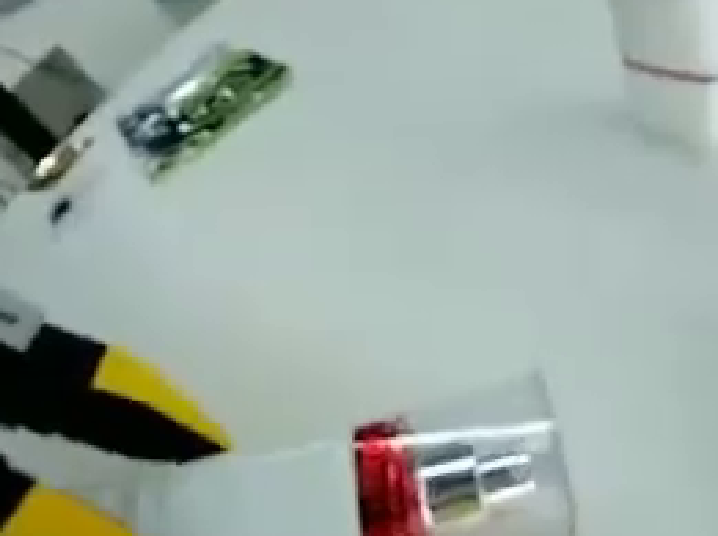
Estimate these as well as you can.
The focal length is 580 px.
closest to lens, pixel <579, 59> or pixel <292, 397>: Pixel <292, 397>.
farther from lens, pixel <317, 56> or pixel <394, 295>: Pixel <317, 56>.
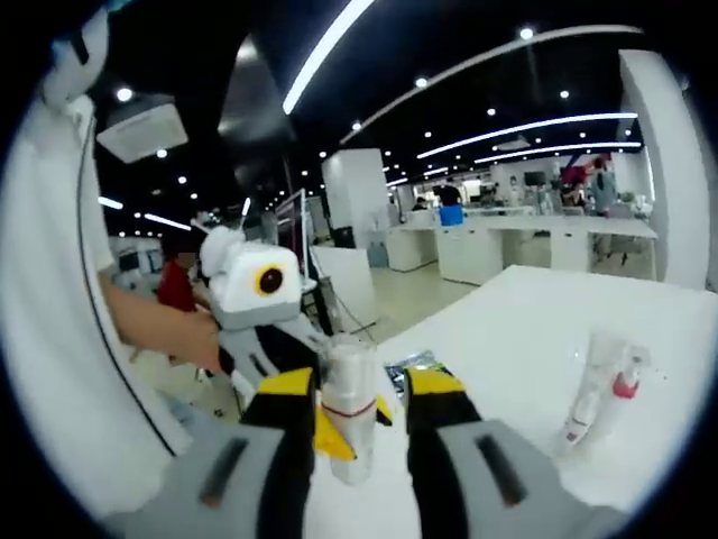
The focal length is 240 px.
closest to lens, pixel <260, 358> or pixel <406, 291>: Pixel <260, 358>.
farther from lens, pixel <436, 281> or pixel <223, 292>: Pixel <436, 281>.
